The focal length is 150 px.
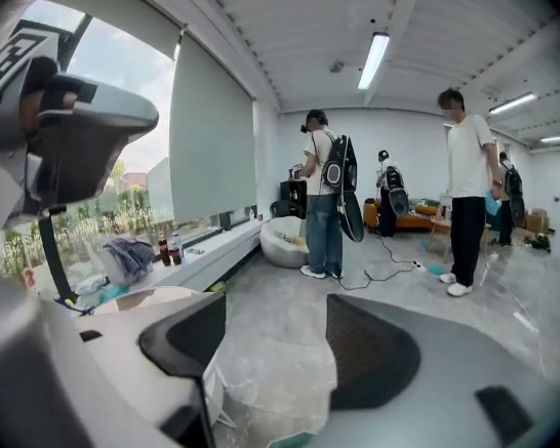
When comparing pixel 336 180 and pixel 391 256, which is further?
pixel 391 256

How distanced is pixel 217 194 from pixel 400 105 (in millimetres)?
4228

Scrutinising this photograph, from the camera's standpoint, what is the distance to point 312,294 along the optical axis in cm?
124.5

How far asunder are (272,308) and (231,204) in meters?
1.33

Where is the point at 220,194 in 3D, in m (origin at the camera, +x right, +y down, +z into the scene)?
(-0.681, -0.338, 1.671)

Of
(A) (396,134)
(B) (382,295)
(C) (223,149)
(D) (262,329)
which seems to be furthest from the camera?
(A) (396,134)

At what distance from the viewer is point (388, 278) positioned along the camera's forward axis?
1.34 m

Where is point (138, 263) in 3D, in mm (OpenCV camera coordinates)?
(-783, 229, 666)

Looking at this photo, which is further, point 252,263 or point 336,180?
point 252,263

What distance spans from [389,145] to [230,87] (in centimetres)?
336.6

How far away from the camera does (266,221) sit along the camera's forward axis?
8.321 feet

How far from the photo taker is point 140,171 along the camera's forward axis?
0.81 m

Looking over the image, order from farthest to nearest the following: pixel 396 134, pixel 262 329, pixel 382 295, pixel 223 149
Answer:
1. pixel 396 134
2. pixel 223 149
3. pixel 382 295
4. pixel 262 329

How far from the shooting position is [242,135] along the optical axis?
6.918 feet

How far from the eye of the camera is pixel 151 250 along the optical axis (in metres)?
0.79

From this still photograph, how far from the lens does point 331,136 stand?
1.19 metres

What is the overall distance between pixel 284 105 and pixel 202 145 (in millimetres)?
2822

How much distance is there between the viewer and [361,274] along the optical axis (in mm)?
1489

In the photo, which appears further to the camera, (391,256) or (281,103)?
(281,103)

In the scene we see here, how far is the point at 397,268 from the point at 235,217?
2.31m

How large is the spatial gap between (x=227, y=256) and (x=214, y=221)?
0.65 meters

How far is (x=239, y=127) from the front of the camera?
2.01 meters

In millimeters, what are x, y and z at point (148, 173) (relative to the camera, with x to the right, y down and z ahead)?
(-943, -359, 872)
